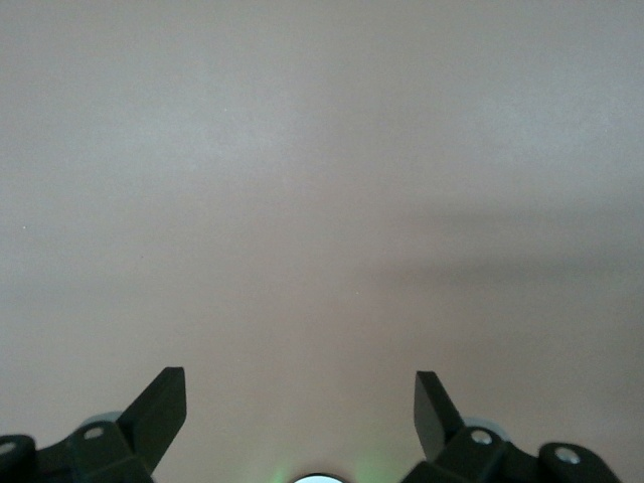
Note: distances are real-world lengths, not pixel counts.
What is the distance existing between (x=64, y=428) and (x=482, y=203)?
814 mm

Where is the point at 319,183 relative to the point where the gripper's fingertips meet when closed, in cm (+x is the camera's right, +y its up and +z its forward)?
(0.2, 15.8, 43.5)

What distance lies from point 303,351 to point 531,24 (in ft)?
1.962

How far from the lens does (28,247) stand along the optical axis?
63.7 centimetres

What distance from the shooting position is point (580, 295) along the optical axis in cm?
61.2

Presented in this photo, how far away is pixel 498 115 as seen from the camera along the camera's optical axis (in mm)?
570

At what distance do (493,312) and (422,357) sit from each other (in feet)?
0.447

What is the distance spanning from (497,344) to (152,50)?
27.71 inches

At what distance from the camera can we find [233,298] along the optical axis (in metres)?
0.638

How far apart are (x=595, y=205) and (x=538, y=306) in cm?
17.5

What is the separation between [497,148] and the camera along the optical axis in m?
0.578

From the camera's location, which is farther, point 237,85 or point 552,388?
point 552,388

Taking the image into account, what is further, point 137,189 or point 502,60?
point 137,189

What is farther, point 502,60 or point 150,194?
point 150,194

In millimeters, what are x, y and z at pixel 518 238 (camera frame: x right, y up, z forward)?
(300, 11, 601)

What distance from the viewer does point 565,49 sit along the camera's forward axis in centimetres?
55.0

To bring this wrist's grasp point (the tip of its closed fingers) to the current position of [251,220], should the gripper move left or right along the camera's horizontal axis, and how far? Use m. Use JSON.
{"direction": "left", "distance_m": 0.106}

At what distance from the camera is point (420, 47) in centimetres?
55.8

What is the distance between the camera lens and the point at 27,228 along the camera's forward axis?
0.632 metres

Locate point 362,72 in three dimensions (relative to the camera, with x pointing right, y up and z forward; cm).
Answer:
(5.5, 25.3, 56.8)

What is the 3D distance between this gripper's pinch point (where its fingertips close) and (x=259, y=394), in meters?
0.549

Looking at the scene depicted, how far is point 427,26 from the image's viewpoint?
1.814 ft

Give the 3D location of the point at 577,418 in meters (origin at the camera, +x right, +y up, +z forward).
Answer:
(0.422, -0.289, 0.647)

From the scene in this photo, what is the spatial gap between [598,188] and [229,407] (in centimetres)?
68.9

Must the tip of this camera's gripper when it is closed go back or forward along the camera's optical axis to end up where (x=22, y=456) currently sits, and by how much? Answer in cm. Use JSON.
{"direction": "back", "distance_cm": 6.8}
